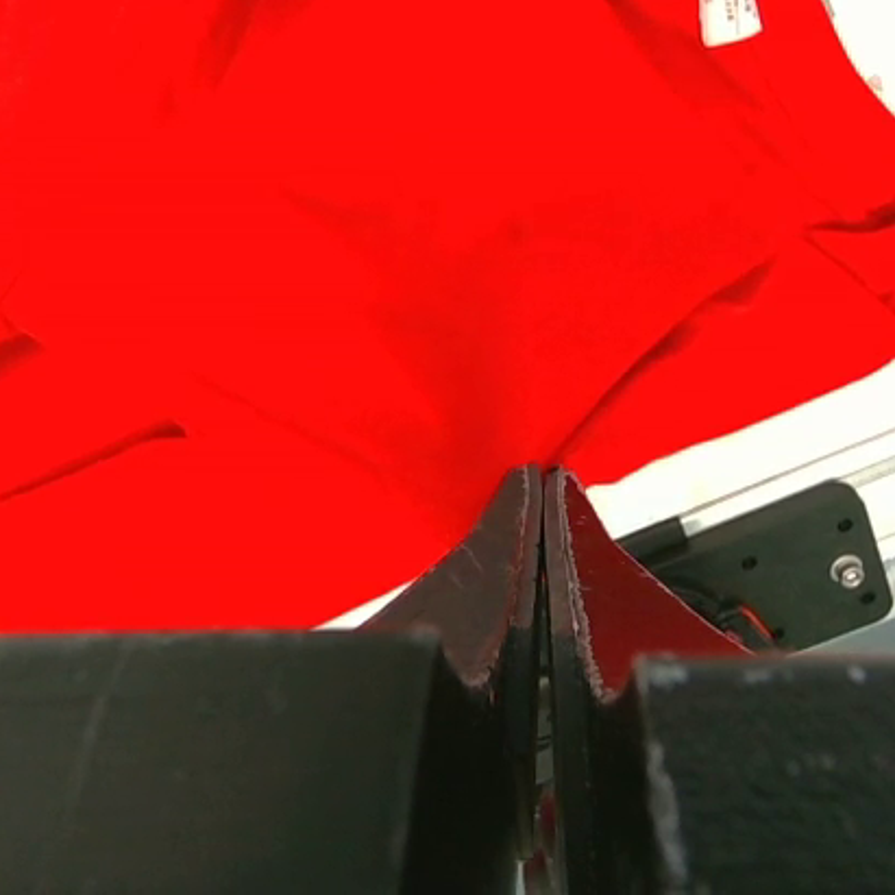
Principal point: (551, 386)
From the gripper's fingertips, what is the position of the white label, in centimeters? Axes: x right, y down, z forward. 5.4, -12.7, 10.2
